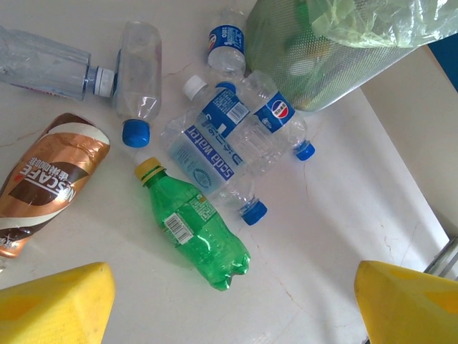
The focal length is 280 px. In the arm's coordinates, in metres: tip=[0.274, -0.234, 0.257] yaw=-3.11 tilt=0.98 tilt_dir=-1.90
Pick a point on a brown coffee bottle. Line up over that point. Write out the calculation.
Brown coffee bottle: pixel (46, 183)
Going straight down, the gripper lands at: (125, 296)
Offset right in the picture ~ -0.087 m
Offset up in the picture ~ 0.088 m
Picture right, in the arm's axes = (cos(yaw), sin(yaw)) = (cos(-3.11), sin(-3.11)) = (-1.000, -0.032)
Picture up, in the arm's axes = (-sin(yaw), cos(yaw)) = (0.032, -1.000)
Move = offset right * picture right + offset up * picture up = -0.087 * (-1.000, -0.032) + 0.088 * (0.032, -1.000) = (0.090, -0.085) m
Target = tip + move = (0.274, -0.234) + (0.090, -0.085) = (0.364, -0.319) m
Length of the move = sqrt(0.090**2 + (-0.085)**2) = 0.124 m
Lined up to begin with (within 0.02 m)? 0.124 >= 0.02, so no
